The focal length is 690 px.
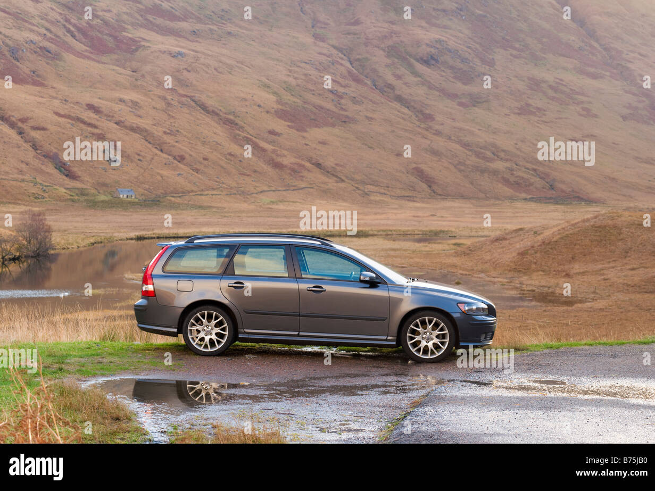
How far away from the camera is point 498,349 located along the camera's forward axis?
1129 cm

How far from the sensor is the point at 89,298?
29.4m

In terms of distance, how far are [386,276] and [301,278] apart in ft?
4.13

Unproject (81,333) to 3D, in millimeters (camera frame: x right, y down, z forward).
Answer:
(-4944, 1773, 13951)

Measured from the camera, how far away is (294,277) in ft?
33.7

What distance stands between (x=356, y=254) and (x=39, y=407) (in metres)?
6.61

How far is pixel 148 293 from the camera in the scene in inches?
415

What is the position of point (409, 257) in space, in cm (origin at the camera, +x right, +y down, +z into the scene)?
(525, 78, 4453)

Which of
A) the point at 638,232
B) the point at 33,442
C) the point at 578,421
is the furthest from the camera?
the point at 638,232

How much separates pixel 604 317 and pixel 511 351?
12232 mm

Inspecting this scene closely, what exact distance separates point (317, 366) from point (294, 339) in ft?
2.01

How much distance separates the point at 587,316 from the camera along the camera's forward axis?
22490mm

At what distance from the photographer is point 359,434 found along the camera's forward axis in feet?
20.9

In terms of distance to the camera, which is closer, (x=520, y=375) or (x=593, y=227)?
(x=520, y=375)

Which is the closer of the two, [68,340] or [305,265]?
[305,265]

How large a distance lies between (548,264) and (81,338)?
27.9 m

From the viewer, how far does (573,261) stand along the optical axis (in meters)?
35.8

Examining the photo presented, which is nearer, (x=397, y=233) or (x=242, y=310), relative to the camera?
(x=242, y=310)

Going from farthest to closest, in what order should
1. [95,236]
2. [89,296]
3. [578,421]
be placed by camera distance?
[95,236] > [89,296] > [578,421]

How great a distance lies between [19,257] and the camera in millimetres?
46399

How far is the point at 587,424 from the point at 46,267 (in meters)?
40.6

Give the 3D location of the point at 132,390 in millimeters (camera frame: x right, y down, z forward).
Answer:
(-2288, 1707, 8167)

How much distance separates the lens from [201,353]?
408 inches
